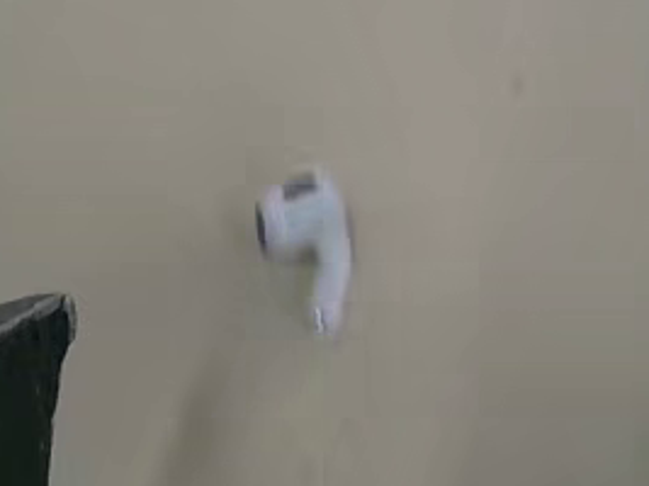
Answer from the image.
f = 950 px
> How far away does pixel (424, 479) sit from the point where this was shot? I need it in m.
approx. 0.143 meters
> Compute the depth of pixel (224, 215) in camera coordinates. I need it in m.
approx. 0.160 meters
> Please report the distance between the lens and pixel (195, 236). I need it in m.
approx. 0.158 meters
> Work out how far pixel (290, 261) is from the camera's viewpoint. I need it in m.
approx. 0.158 meters
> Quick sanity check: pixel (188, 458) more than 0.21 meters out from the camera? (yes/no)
no
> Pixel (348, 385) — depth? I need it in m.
approx. 0.150 meters
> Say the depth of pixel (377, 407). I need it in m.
approx. 0.148 meters
